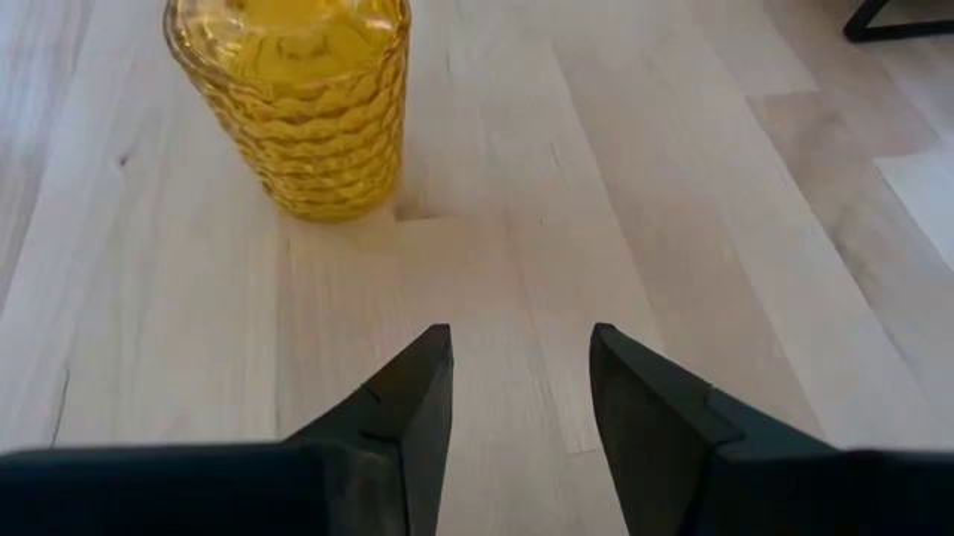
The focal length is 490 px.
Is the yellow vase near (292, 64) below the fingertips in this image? No
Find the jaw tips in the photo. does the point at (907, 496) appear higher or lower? Lower
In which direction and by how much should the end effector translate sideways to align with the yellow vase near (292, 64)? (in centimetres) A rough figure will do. 6 cm left
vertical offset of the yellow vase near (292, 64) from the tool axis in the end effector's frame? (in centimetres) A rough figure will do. 6 cm up
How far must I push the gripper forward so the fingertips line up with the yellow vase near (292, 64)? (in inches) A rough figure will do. Roughly 2 in
